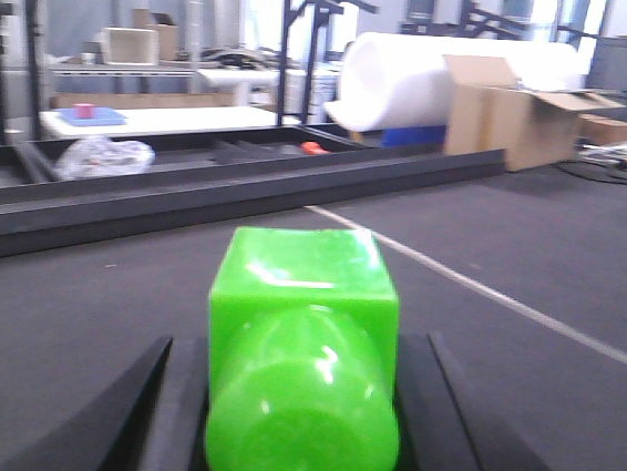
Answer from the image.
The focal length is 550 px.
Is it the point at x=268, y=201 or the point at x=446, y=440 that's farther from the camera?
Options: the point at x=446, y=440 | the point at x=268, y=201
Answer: the point at x=268, y=201
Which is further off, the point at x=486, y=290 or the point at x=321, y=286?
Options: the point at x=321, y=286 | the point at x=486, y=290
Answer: the point at x=486, y=290
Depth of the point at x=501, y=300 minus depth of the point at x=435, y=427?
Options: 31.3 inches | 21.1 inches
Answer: 31.3 inches
